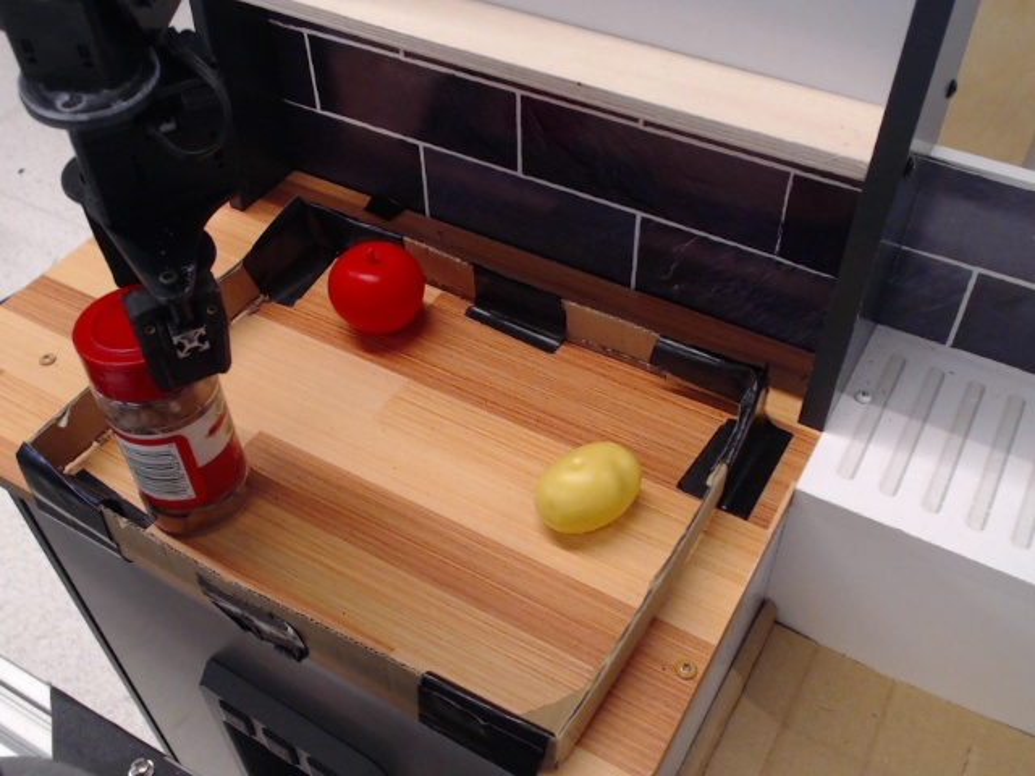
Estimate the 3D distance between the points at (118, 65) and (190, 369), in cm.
11.4
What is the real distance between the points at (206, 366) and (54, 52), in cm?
12.1
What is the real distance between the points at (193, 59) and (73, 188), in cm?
8.2
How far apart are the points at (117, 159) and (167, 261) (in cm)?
3.3
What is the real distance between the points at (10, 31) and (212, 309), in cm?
9.9
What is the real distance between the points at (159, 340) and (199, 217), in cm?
4.3
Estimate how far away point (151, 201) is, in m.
0.32
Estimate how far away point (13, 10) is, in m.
0.26
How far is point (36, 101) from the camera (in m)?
0.28
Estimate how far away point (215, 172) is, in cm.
32.2
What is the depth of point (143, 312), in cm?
31.3
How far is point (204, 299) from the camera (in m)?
0.32
